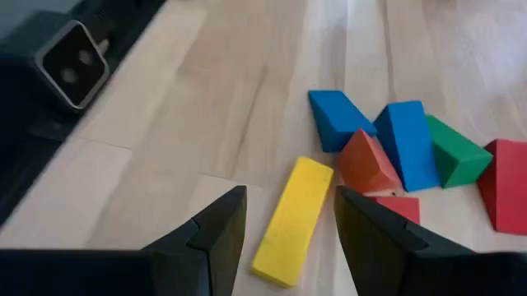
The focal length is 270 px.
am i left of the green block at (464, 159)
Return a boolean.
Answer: True
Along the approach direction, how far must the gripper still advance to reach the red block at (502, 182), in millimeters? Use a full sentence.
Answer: In the pointing direction, the distance still to close between the jaws and the red block at (502, 182) is 69 mm.
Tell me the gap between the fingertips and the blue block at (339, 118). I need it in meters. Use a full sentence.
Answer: The gap between the jaw tips and the blue block at (339, 118) is about 0.10 m.
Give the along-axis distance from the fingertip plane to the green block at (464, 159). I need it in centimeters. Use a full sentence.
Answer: The forward distance from the fingertips along the gripper's pointing direction to the green block at (464, 159) is 7 cm.
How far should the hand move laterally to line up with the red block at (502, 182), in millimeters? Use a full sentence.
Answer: The left/right displacement of the red block at (502, 182) relative to the tool tip is 154 mm right.
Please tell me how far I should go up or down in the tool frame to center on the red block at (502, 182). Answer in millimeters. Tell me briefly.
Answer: It's 30 mm down in the gripper's frame.
